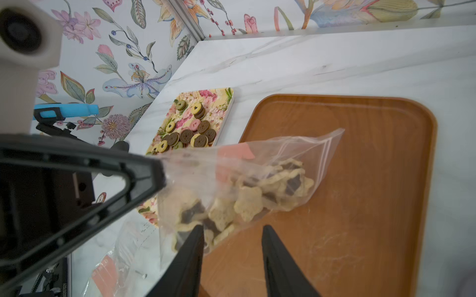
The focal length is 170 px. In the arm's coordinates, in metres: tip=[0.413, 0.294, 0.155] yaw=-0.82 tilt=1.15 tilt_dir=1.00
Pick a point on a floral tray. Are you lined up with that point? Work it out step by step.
Floral tray: pixel (206, 103)
Spot straight below the gripper: (290, 254)
Offset right in the picture ≈ -0.145 m
Offset up in the picture ≈ 0.301 m
Picture right, in the arm's axes = (cos(yaw), sin(yaw)) = (cos(-0.82), sin(-0.82)) = (0.682, -0.731)
Picture up, in the arm's axes = (-sin(yaw), cos(yaw)) = (0.731, 0.682)
Move = offset right × picture right + offset up × picture up = -0.145 × (0.682, -0.731) + 0.301 × (0.731, 0.682) = (0.121, 0.311) m
New position = tip + move = (0.413, 0.294) + (0.121, 0.311) = (0.534, 0.605) m
Length of the move = √(0.121² + 0.311²) = 0.334 m
Lined up (within 0.02 m)? 0.334 ≥ 0.02, so no
